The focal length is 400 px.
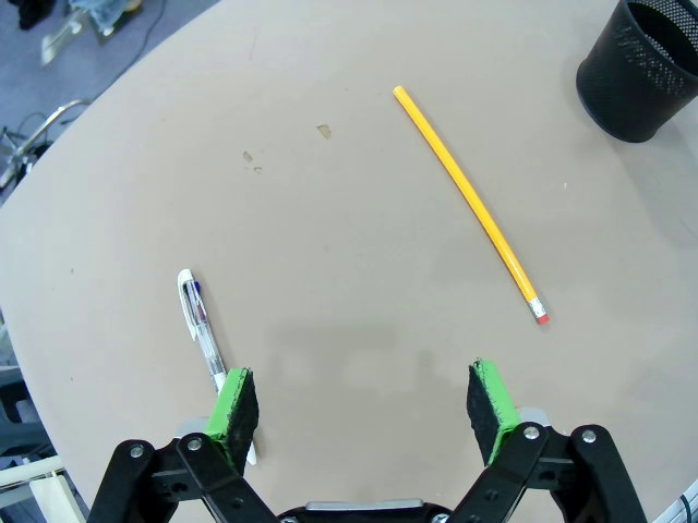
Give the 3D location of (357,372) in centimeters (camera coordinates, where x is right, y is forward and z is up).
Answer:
(0.5, 24.4, -6.6)

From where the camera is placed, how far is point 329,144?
264mm

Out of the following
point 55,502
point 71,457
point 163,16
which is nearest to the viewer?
point 71,457

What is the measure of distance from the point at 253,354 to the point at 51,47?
7.890ft

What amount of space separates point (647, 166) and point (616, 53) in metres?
0.095

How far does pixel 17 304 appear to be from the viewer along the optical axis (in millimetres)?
295

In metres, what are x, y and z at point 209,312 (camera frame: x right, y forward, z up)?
(-0.097, 0.263, -0.031)

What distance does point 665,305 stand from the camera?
8.52 inches

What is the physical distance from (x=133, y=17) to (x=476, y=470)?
2102mm

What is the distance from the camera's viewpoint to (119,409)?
10.47 inches

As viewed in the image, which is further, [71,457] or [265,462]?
[71,457]

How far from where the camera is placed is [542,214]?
237mm

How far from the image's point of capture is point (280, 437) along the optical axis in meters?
0.246

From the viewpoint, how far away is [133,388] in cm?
26.6

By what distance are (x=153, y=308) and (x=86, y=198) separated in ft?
0.417

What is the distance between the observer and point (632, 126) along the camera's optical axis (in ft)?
0.701

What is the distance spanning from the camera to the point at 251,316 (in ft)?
0.847

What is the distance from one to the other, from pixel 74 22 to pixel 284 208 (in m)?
2.335

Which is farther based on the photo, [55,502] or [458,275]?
[55,502]

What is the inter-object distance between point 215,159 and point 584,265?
0.271 meters

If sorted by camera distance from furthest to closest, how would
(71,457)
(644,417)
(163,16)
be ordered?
(163,16), (71,457), (644,417)

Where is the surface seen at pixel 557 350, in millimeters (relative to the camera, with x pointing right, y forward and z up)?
(135, 226, -54)

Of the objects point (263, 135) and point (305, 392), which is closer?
point (305, 392)
